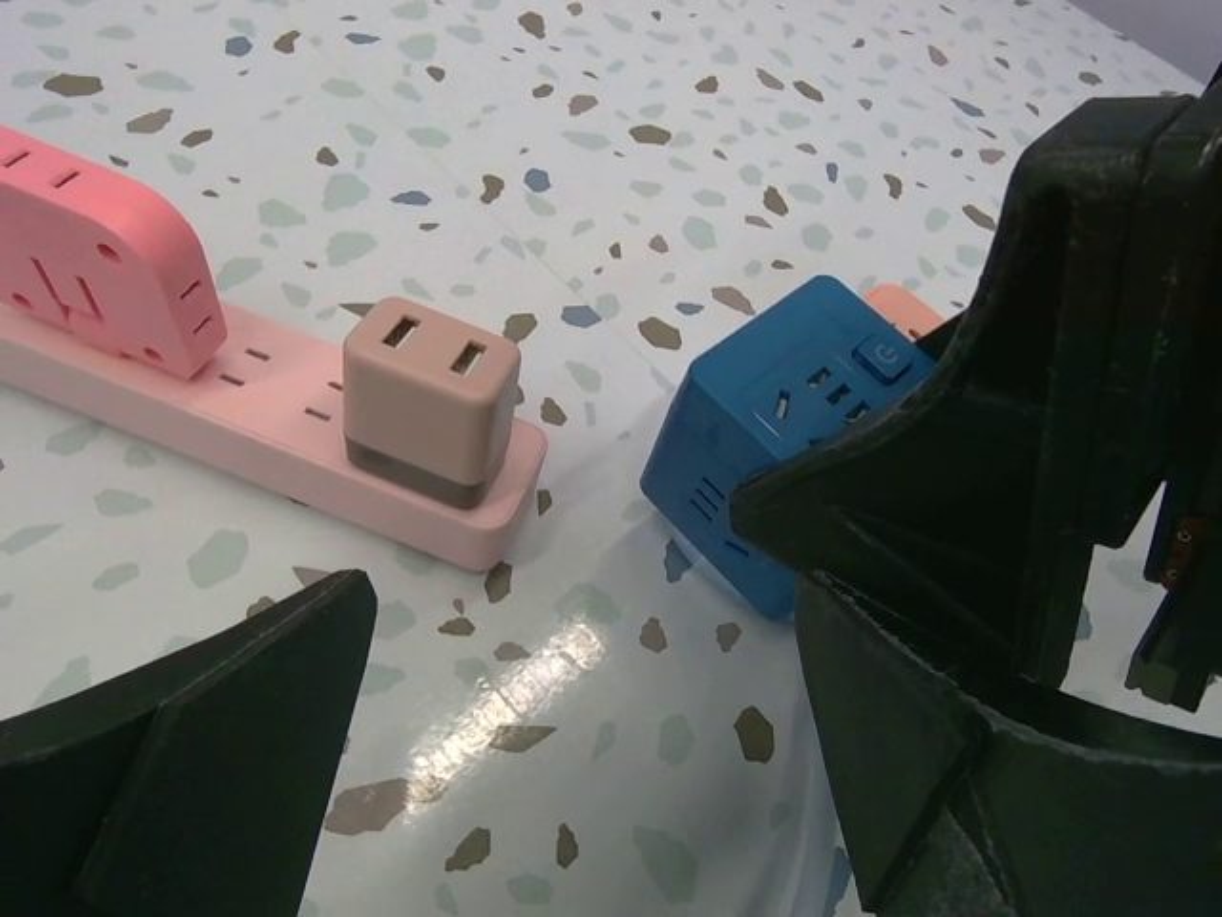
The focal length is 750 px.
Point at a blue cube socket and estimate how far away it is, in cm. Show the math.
Position in the image: (816, 362)
Opposite edges: (702, 558), (853, 294)
Apparent span = √((853 - 702)² + (558 - 294)²) = 304 px
Physical span ≈ 8.4 cm
Depth = focal length × physical span / apparent span = 750 × 8.4 / 304 = 20.7 cm
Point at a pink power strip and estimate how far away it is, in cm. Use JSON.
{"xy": [117, 333], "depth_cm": 20.1}
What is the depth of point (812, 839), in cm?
21.0
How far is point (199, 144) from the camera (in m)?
0.307
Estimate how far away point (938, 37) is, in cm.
47.9
